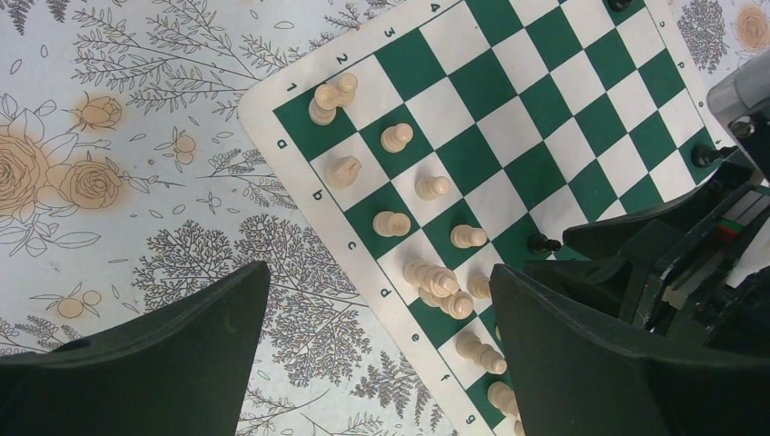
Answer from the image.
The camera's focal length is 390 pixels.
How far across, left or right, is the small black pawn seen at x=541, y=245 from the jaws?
right: 11.1 centimeters
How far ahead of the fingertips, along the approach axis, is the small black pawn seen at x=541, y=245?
about 8.3 centimeters
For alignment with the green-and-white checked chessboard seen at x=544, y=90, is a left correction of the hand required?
no
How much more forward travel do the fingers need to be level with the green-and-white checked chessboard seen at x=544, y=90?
about 17.4 centimeters
